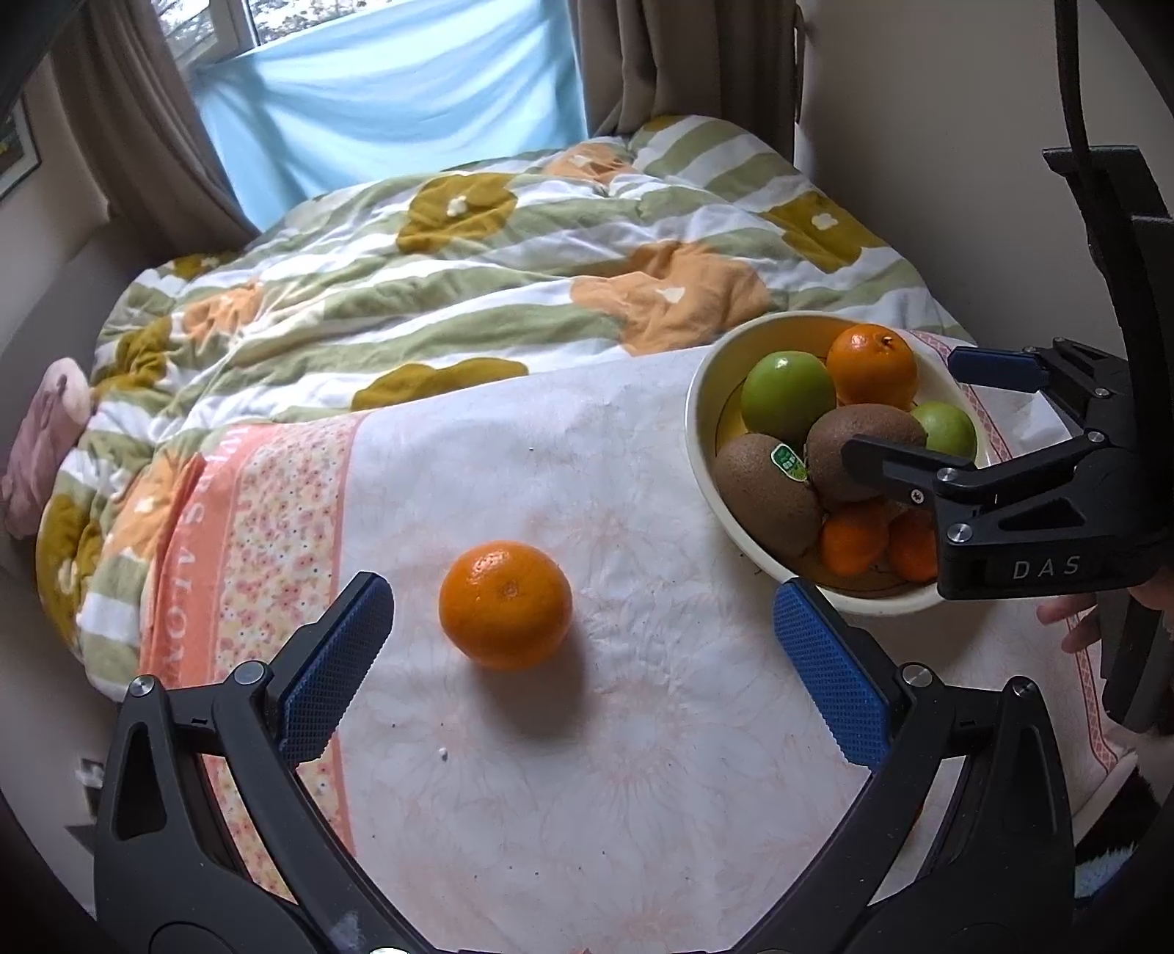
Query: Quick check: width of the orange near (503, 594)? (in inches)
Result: 2.2 inches.
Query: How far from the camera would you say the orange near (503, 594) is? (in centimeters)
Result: 17.1 centimeters.
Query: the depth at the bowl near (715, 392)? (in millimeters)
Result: 249 millimeters.
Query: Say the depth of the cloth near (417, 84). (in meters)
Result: 0.907 meters.
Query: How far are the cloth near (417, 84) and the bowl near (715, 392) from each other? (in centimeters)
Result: 132.0 centimeters.
